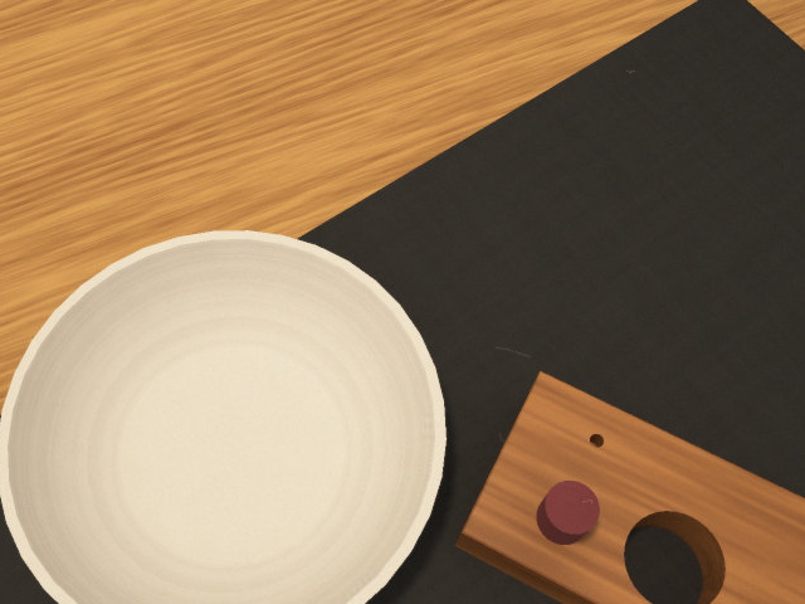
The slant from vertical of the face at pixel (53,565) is 28°.
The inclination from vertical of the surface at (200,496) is 90°.
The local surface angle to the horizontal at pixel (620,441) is 0°.
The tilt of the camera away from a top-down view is 26°.
